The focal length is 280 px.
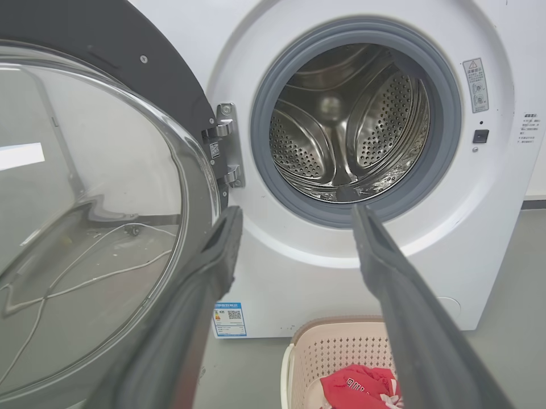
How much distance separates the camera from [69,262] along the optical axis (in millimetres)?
288

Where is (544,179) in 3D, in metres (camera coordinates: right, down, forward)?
(1.126, -0.101, 1.014)

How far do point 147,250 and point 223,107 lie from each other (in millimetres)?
238

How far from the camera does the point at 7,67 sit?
209 millimetres

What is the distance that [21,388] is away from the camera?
0.262 m

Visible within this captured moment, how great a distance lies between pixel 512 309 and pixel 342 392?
53.9cm

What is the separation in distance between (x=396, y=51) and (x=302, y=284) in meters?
0.453

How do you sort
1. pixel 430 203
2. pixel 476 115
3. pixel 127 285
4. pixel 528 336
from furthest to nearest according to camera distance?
pixel 528 336
pixel 430 203
pixel 476 115
pixel 127 285

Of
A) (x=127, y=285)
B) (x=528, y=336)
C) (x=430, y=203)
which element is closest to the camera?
(x=127, y=285)

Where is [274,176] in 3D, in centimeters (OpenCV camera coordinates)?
(0.3, -4.9, 49.2)

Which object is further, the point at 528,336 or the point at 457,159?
the point at 528,336

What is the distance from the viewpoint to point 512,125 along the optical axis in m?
0.387

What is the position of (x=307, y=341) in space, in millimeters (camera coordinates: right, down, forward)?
(66, 264, 535)

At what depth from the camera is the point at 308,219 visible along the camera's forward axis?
0.523 metres

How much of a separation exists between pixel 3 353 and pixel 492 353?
2.696ft

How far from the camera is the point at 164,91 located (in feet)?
1.071

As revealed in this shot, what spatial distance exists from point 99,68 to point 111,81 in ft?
0.056

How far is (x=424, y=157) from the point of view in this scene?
1.538 ft

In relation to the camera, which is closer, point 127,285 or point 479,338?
point 127,285

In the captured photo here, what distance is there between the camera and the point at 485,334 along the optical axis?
24.32 inches

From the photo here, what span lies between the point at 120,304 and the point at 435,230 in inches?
20.18

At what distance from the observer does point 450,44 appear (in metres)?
0.365

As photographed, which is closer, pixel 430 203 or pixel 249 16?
pixel 249 16
